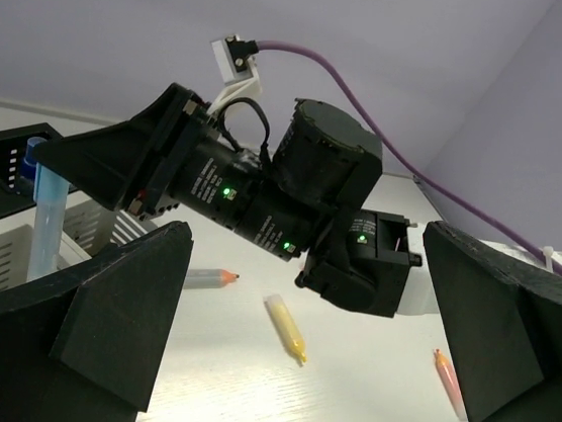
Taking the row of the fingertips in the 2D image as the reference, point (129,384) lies below it.
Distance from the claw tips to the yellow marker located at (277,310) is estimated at 43.5 cm.
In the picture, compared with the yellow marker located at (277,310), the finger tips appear higher.
